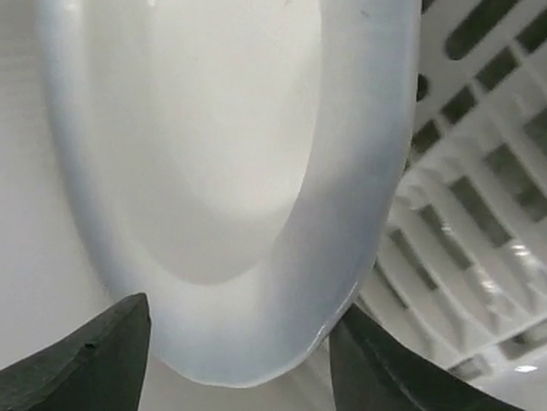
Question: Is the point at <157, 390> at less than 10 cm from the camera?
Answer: No.

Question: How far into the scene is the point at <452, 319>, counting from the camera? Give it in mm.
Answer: I'd say 189 mm.

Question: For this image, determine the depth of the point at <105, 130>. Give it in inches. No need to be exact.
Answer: It's about 9 in away.

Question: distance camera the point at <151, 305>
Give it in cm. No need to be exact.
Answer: Its depth is about 21 cm.

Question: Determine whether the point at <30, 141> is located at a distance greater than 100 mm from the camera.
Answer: Yes.

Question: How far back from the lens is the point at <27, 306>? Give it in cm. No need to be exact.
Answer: It's about 22 cm away.

